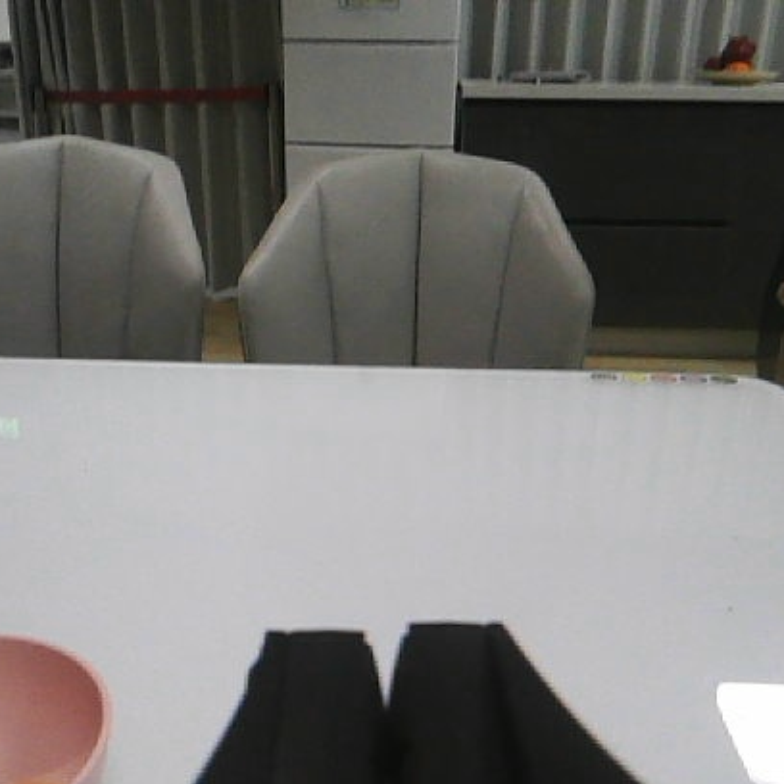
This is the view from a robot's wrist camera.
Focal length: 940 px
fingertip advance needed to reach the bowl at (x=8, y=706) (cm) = 23.6
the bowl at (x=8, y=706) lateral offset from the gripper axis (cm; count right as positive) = -15.4
